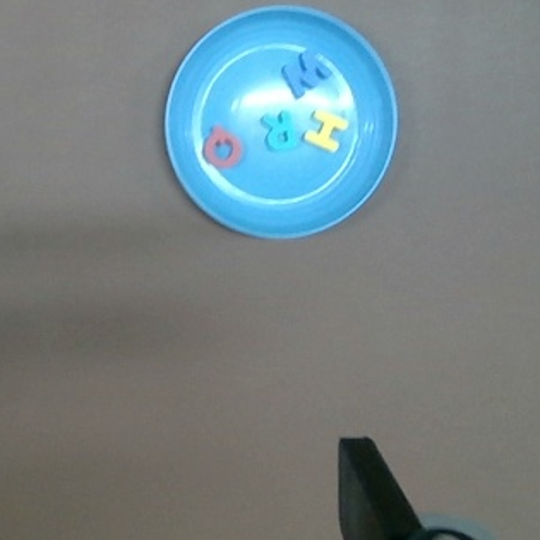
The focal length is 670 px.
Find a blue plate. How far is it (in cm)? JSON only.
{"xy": [211, 168], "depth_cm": 58.3}
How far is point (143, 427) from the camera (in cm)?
61.9
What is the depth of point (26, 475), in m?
0.628
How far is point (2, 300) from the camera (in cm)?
61.1
